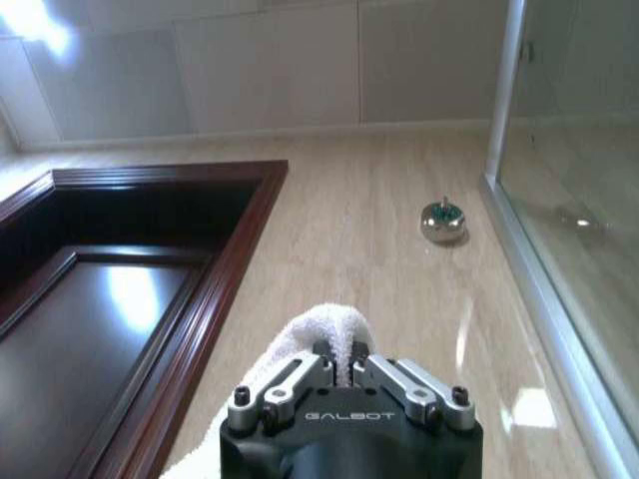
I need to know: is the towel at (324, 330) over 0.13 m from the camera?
Yes
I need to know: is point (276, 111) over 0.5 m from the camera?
Yes
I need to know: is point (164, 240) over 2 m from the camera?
No
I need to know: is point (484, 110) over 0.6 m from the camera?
Yes
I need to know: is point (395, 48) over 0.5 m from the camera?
Yes
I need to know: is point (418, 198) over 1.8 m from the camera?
No
